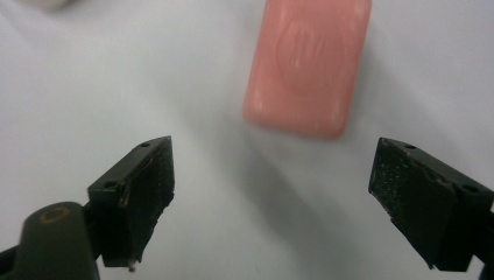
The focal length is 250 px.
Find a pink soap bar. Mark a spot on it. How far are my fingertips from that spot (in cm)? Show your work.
Where the fingertips would meet: at (266, 154), depth ≈ 11.2 cm
Pink soap bar: at (311, 41), depth ≈ 12.2 cm
Ahead = object depth - fingertip depth = 12.2 - 11.2 = 1.0 cm
Right of the fingertips ≈ 2.3 cm
Down from the fingertips ≈ -5.4 cm
Distance = √(ahead² + right² + down²) = √(1.0² + 2.3² + (-5.4)²) = 6.0 cm
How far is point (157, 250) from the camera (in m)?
0.153
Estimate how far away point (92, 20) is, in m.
0.154
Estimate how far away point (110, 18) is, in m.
0.153
